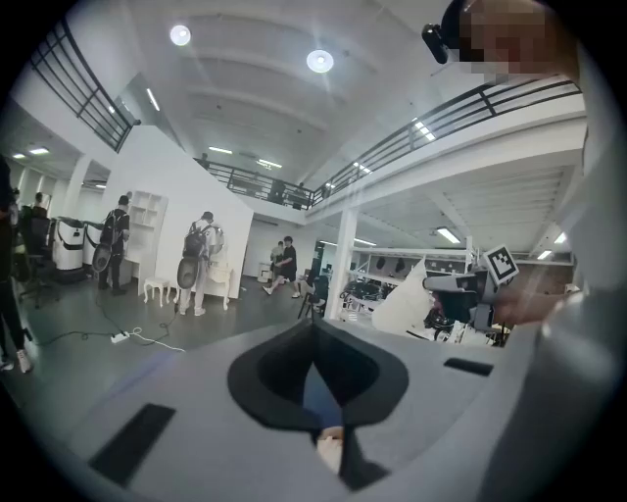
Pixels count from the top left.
The point at (372, 128) appears at a camera distance of 3.72 m.
A straight line from the point at (400, 175) to the point at (346, 220) would be 1.31 m long.
Between the point at (346, 220) and the held tissue at pixel (404, 304), the object deeper in the scene is the point at (346, 220).
In this image, the depth of the point at (400, 175) is roughly 1.78 m.
Measured in 3D, the distance from the held tissue at pixel (404, 304) to the point at (444, 194) is 2.65 m.
Between the point at (444, 194) and the point at (386, 139), the object deeper in the scene is the point at (386, 139).
